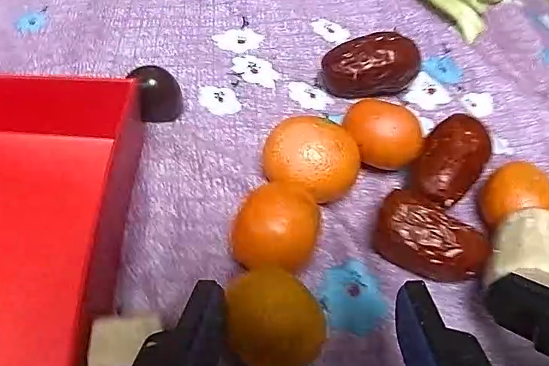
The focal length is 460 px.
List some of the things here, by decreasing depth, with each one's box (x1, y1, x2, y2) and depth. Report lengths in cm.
red date: [321, 32, 422, 98]; 21.1 cm
dark brown round fruit: [127, 65, 183, 122]; 18.9 cm
red date: [411, 114, 491, 208]; 17.8 cm
orange fruit: [342, 98, 423, 170]; 17.7 cm
orange fruit: [262, 116, 360, 203]; 16.3 cm
red date: [372, 190, 490, 282]; 15.4 cm
orange fruit: [230, 182, 320, 272]; 13.9 cm

